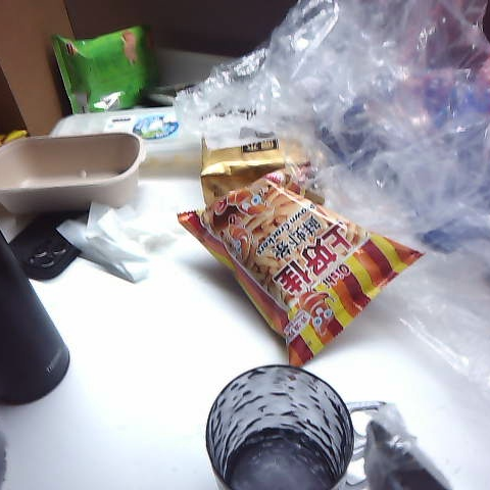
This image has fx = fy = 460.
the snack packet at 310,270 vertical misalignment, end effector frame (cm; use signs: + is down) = 13.4
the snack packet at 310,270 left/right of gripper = right
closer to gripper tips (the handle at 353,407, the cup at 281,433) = handle
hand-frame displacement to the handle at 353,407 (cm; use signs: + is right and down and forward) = [7.5, 13.0, 11.2]
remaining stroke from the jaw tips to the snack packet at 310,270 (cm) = 25.0
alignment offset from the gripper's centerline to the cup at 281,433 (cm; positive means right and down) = [4.1, 19.1]
